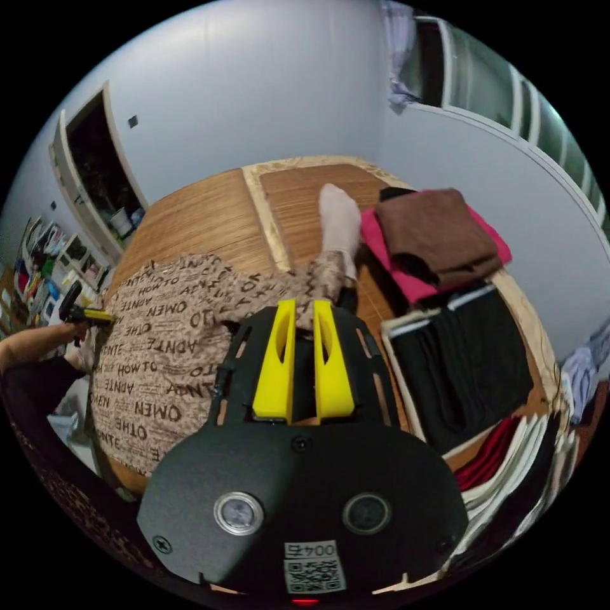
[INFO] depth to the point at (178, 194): 83.9 cm
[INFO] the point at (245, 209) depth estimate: 61.8 cm
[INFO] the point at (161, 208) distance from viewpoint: 78.3 cm
